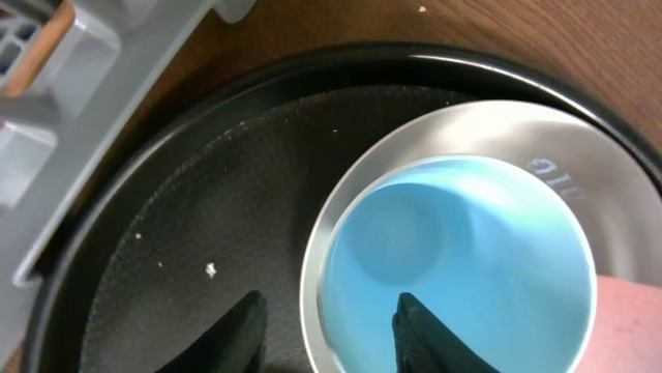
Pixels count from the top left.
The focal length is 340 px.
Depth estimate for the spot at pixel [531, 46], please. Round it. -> 0.18 metres
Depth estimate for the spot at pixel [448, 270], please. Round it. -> 0.18 metres
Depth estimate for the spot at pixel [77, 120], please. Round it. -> 0.12 metres
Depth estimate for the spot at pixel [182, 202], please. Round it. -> 0.17 metres
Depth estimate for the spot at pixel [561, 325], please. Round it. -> 0.15 metres
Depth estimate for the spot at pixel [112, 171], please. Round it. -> 0.15 metres
